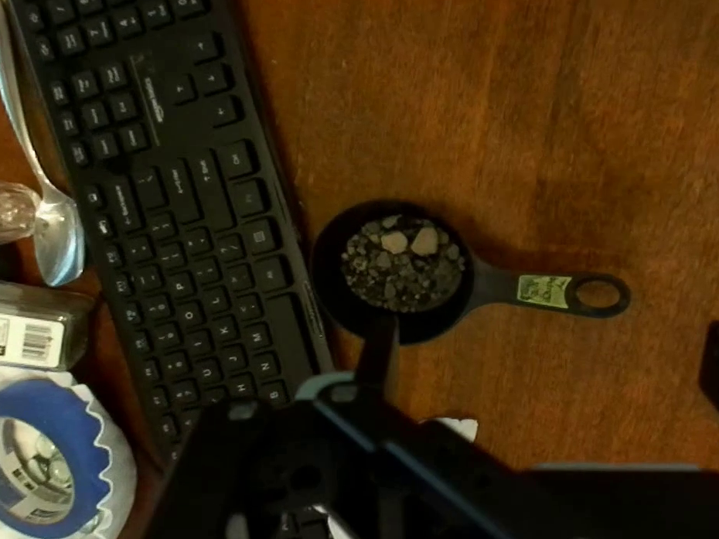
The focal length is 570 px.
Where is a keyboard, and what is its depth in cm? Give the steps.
Location: (136, 62)
Edges: (86, 230), (277, 166)
Span in the image = √((277 − 86)² + (230 − 166)²) = 201 px
True span ≈ 13.2 cm
Depth = focal length × true span / span in the image = 570 × 13.2 / 201 = 37.4 cm
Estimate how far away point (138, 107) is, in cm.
34.8
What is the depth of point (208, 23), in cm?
33.7
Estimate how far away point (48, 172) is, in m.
0.379
